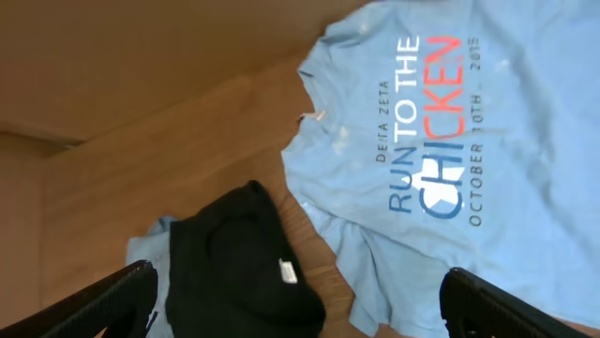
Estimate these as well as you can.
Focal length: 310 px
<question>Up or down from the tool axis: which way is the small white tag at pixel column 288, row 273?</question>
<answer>Down.</answer>
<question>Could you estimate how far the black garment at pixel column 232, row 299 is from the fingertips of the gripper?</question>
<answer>327 mm.</answer>
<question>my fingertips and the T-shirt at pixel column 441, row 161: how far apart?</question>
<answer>417 mm.</answer>
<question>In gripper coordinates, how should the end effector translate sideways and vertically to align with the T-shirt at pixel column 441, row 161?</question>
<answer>209 mm right, 115 mm down.</answer>
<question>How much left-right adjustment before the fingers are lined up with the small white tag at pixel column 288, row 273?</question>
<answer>16 mm left.</answer>
